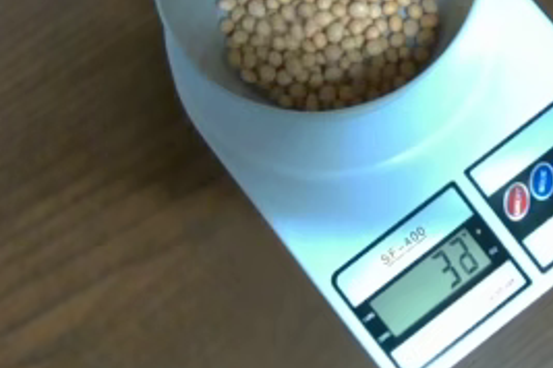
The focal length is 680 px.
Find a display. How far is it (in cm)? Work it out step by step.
Pixel: (458, 261)
Endpoints: (383, 319), (479, 244)
Size in the image = sqrt((479 - 383)^2 + (319 - 244)^2) = 122 px
Physical size: about 5.2 cm
Depth = focal length * physical size / size in the image = 680 * 5.2 / 122 = 29.0 cm
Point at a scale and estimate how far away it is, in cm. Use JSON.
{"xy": [440, 193], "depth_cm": 28.7}
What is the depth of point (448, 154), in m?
0.29
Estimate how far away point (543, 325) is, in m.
0.30
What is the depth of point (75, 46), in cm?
32.6
